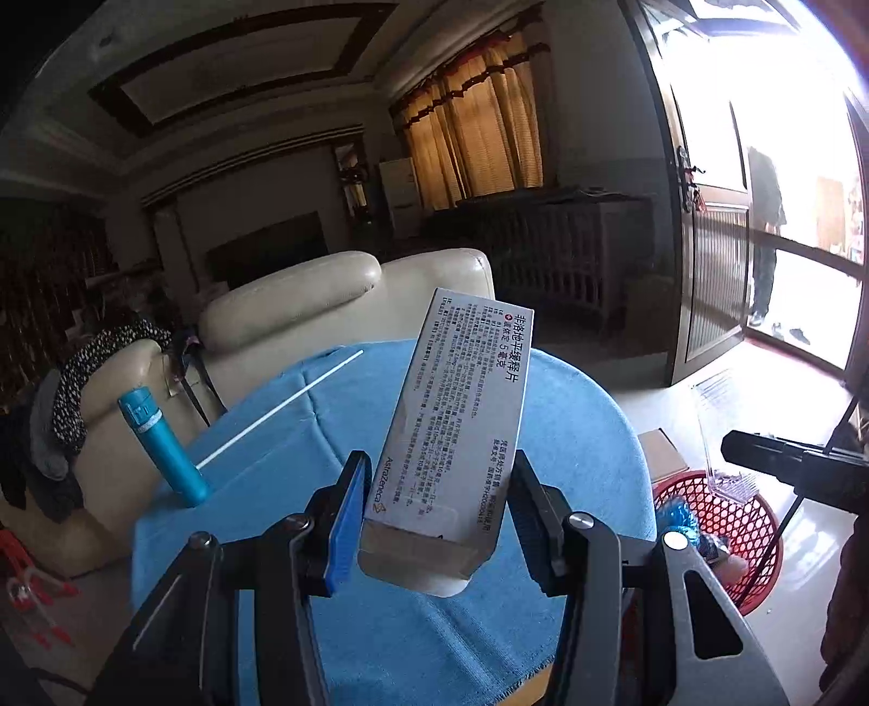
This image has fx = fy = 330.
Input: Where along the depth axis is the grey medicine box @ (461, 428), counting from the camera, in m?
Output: 0.113 m
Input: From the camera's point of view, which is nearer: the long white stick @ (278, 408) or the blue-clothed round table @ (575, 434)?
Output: the blue-clothed round table
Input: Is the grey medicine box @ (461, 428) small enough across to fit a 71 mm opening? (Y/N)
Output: Y
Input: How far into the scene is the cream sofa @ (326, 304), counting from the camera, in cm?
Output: 82.6 cm
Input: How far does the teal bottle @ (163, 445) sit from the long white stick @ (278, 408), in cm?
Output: 30.1 cm
